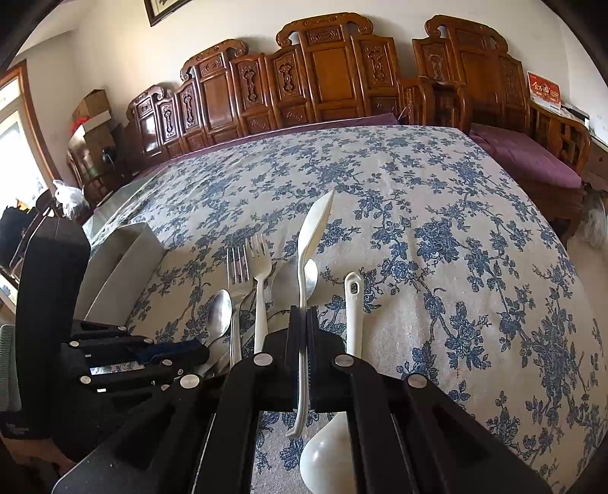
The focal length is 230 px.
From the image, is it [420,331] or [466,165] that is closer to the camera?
[420,331]

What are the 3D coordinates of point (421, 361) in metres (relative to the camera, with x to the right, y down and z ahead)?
(0.083, 0.074, 0.137)

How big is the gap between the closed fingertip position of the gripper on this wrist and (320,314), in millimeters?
60

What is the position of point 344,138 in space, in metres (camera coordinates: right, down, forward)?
(0.095, -0.269, 0.482)

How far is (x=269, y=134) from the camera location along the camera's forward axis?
1092 millimetres

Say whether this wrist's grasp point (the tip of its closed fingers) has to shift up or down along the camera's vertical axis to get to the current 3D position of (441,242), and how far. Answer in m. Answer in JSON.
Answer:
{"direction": "up", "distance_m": 0.051}

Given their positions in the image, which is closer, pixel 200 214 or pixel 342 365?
pixel 342 365

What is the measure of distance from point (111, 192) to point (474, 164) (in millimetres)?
2057

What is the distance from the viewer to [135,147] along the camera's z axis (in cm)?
145.5

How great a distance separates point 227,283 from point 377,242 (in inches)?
6.28

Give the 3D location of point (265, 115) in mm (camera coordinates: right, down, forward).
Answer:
(-210, -797, 1137)

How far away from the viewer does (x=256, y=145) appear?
1.935 ft

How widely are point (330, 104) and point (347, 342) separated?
3.991 ft

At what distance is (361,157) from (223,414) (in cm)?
42.2

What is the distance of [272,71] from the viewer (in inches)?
38.77

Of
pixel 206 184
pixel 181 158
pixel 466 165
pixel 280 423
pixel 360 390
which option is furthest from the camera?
pixel 181 158

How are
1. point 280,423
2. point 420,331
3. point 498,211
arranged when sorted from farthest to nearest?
point 498,211
point 420,331
point 280,423

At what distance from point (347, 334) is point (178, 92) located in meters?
1.774

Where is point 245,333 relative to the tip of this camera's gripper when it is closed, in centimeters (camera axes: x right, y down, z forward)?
(-5.0, 2.9, 5.8)

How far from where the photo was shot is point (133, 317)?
0.226 metres

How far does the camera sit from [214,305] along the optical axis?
21.5 centimetres

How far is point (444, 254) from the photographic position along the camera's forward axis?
198mm

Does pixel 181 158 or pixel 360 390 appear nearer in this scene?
pixel 360 390

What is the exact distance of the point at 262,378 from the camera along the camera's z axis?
0.071m

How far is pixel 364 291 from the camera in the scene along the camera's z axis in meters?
0.193

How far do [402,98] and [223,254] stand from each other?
3.671 ft

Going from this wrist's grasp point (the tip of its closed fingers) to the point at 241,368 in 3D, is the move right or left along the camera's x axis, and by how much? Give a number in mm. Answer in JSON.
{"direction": "left", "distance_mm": 22}
